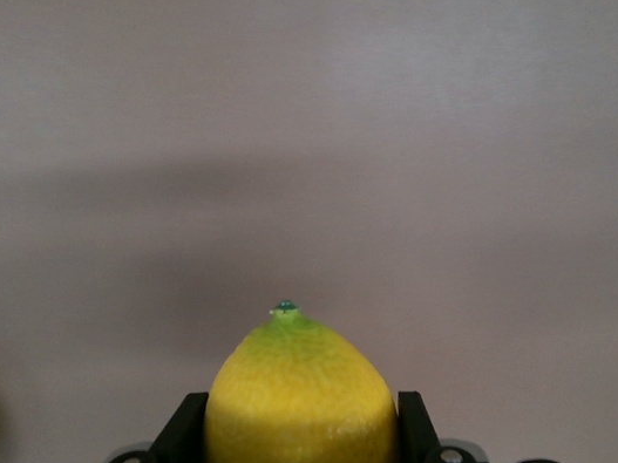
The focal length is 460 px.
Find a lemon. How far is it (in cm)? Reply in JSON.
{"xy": [301, 416], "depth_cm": 11.6}
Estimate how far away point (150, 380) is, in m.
0.377
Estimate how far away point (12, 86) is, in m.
0.317
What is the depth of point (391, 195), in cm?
34.5
